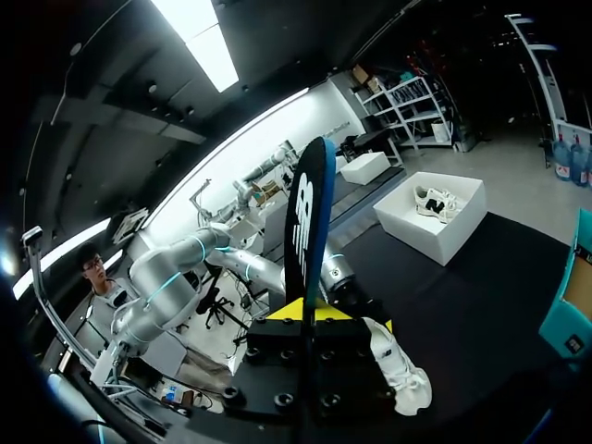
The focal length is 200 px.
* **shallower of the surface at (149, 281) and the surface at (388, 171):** The surface at (149, 281)
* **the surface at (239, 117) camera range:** 3.84 m
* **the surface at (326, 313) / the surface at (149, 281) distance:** 0.41 m
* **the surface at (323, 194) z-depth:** 0.09 m
